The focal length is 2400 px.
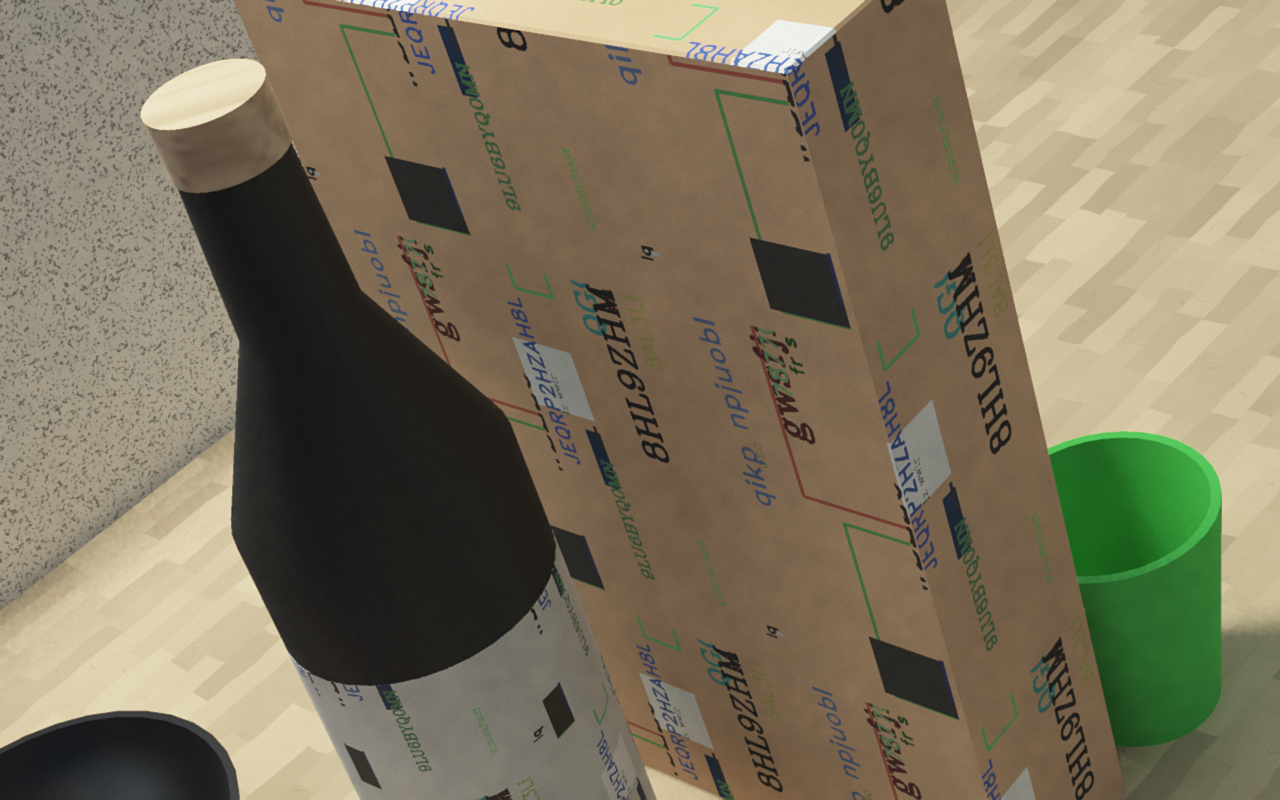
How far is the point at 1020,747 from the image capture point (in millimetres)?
656

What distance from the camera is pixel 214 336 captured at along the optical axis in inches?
38.67

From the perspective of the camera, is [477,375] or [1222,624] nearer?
[477,375]

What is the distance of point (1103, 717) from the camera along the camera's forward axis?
687 mm

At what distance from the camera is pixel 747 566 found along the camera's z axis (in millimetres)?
656

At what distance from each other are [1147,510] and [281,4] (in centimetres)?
29.8

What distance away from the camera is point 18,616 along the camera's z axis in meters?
0.936

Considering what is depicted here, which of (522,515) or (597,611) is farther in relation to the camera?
(597,611)

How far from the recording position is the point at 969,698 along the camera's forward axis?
2.069ft

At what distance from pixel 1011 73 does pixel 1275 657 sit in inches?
15.46

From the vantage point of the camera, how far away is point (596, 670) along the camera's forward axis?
64.4 cm

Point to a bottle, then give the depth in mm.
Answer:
(383, 497), 577 mm

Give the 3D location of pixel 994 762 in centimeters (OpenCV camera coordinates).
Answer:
(9.5, 9.8, 64.7)

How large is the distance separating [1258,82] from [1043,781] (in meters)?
0.428

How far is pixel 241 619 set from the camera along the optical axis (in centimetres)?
89.4

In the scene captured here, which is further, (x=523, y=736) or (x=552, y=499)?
(x=552, y=499)

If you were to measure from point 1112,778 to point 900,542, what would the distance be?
0.467 ft

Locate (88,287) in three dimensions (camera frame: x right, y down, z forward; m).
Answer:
(-0.214, -0.044, 0.934)
